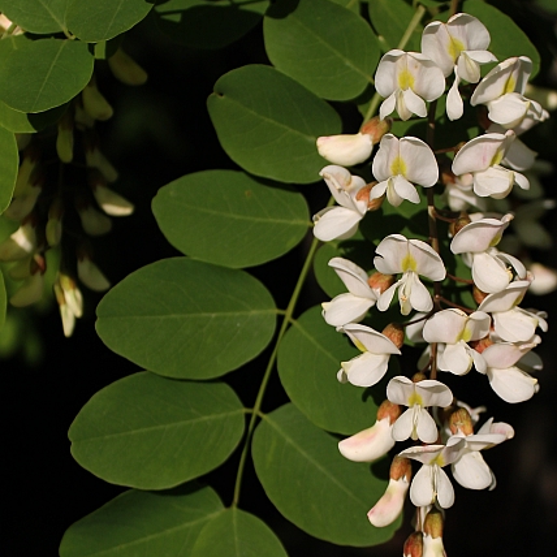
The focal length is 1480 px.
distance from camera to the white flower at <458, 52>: 323 millimetres
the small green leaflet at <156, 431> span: 42 millimetres
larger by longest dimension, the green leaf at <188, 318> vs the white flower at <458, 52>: the green leaf
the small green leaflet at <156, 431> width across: 28 millimetres
